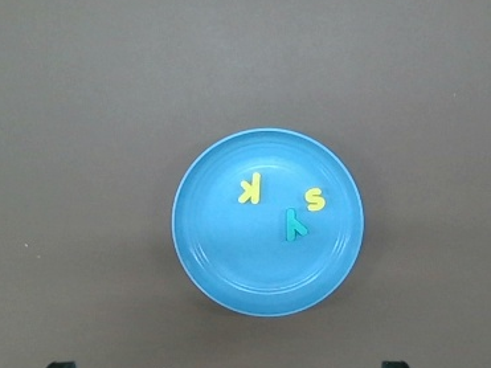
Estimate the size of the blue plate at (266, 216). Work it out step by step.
True size ≈ 19.6 cm
Edges: (172, 222), (363, 222)
Size in the image = 363 - 172 = 191 px
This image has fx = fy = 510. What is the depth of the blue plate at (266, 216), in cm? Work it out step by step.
Distance = focal length * true size / size in the image = 510 * 19.6 / 191 = 52.3 cm
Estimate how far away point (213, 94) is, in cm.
54.0
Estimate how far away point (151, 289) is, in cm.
55.8
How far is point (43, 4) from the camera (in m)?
0.527
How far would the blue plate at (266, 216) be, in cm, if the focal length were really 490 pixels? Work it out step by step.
Distance = focal length * true size / size in the image = 490 * 19.6 / 191 = 50.3 cm
